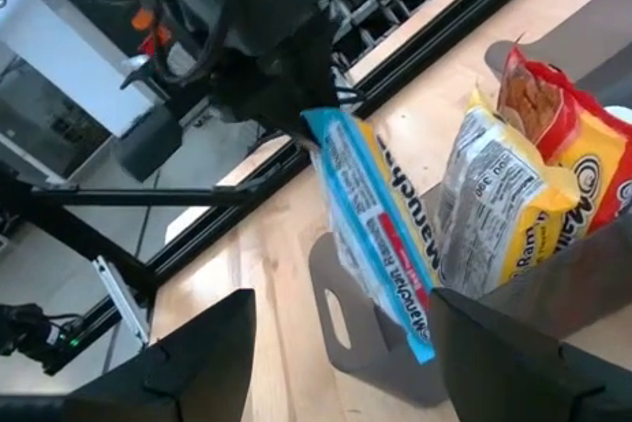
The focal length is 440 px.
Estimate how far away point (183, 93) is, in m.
0.208
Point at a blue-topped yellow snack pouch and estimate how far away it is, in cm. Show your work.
Position in the image: (380, 217)
Edge pixels: (351, 117), (418, 359)
Span in pixels = √((418 − 351)² + (359 − 117)²) = 251 px
True span ≈ 14.0 cm
Distance = focal length × true span / span in pixels = 440 × 14.0 / 251 = 24.5 cm
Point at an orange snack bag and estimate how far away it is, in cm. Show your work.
Position in the image: (586, 142)
Edge pixels: (546, 64), (612, 221)
Span in pixels = √((612 − 546)² + (221 − 64)²) = 170 px
True span ≈ 8.8 cm
Distance = focal length × true span / span in pixels = 440 × 8.8 / 170 = 22.8 cm
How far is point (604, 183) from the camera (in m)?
0.206
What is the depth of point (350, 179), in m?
0.224
